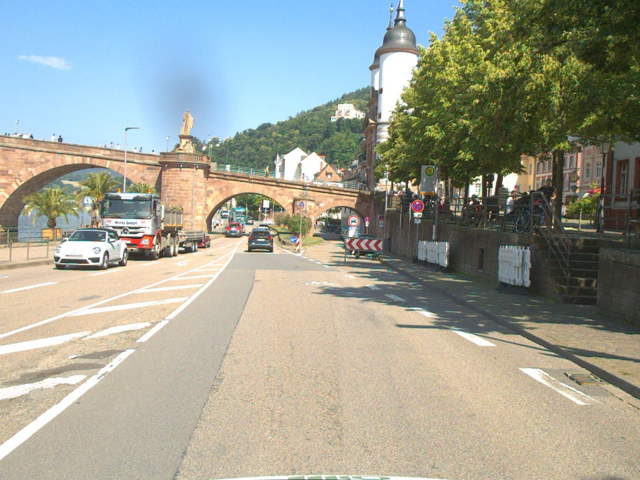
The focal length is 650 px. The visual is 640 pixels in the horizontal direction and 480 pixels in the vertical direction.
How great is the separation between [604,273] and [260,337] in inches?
266

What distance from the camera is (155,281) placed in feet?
58.4

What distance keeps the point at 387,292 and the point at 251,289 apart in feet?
11.0

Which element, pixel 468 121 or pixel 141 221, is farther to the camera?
pixel 141 221

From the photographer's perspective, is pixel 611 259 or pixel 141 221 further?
pixel 141 221

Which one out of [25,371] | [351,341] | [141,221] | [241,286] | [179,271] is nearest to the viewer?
[25,371]

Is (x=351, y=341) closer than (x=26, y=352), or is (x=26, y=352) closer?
(x=26, y=352)

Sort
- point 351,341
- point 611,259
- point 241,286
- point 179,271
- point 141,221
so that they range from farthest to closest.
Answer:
point 141,221 > point 179,271 > point 241,286 > point 611,259 > point 351,341

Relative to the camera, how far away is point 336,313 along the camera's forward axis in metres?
11.8

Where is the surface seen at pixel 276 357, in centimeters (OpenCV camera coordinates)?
(-52, 133, 767)

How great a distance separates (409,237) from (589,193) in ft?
102

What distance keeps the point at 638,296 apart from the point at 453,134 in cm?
1503

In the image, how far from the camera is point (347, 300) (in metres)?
14.0

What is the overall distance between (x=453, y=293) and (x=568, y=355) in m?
7.41

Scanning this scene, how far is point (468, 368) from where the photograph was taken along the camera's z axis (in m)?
7.21

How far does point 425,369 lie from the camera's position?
7138 millimetres

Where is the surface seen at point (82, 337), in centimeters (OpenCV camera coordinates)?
(-328, 128, 885)

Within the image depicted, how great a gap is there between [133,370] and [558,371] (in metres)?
4.62

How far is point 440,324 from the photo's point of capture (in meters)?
10.5

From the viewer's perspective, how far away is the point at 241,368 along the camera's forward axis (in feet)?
23.1

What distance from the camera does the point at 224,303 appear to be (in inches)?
511

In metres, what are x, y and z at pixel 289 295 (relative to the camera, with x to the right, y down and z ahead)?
(-0.72, 1.21, 14.97)

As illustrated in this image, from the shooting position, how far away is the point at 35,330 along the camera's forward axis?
9.22 m
